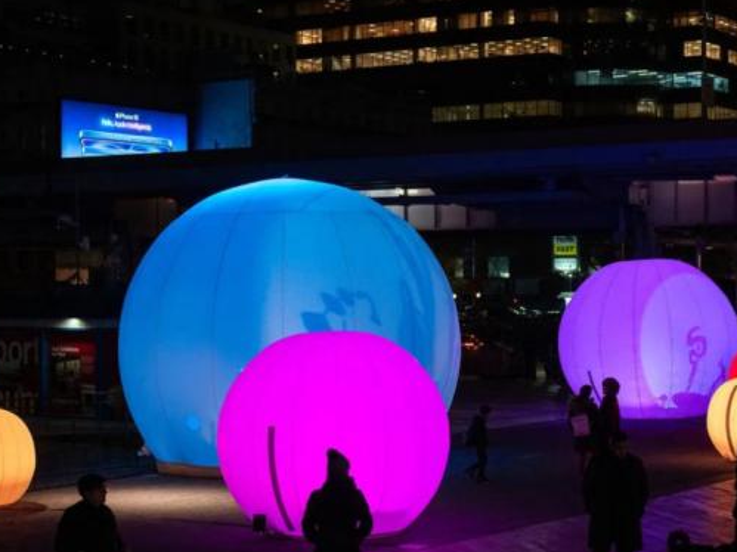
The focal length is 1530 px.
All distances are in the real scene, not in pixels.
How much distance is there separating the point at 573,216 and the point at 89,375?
23.8m

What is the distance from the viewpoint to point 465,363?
4786 centimetres

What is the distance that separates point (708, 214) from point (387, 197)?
34.3 ft

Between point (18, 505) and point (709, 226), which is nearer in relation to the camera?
point (18, 505)

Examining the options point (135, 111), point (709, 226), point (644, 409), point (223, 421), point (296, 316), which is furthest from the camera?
point (135, 111)

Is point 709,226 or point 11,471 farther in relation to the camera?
point 709,226

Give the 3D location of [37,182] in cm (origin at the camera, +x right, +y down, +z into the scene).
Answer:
(-1170, -332, 5412)

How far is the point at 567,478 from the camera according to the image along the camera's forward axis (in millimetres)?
22277

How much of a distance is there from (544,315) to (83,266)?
2611cm

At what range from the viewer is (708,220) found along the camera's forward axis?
154 feet

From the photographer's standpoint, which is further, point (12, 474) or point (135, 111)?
point (135, 111)

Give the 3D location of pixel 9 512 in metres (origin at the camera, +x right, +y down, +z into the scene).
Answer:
(-4.57, 3.02, 19.42)

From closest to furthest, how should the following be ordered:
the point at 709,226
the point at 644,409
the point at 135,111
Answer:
the point at 644,409 < the point at 709,226 < the point at 135,111

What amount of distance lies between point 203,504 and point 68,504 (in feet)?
5.82

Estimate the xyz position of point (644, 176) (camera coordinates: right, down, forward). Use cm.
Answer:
(795, -287, 4391)

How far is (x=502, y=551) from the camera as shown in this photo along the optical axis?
53.6 ft

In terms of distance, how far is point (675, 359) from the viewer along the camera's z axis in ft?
100

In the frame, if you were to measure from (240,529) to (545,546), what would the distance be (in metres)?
3.70

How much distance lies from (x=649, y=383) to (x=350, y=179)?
61.7 ft

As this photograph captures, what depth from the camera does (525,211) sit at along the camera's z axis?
52801mm

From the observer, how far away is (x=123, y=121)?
237ft

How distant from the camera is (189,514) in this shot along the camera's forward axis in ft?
63.0

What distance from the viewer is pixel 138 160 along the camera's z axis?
52510mm
